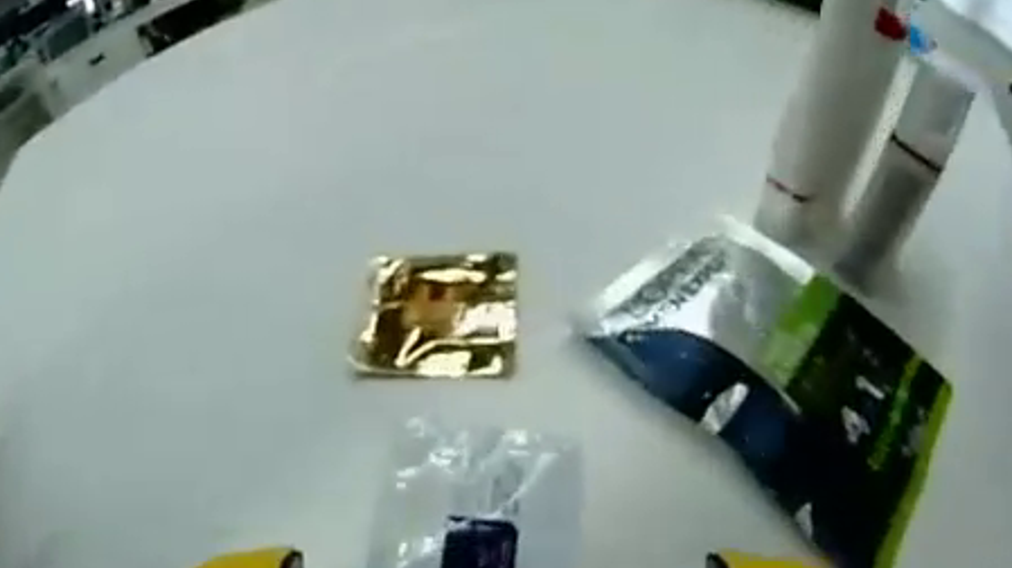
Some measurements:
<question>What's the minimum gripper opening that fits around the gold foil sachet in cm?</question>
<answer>About 6.0 cm across.</answer>
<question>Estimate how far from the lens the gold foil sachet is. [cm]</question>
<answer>The gold foil sachet sits about 19.2 cm away.</answer>
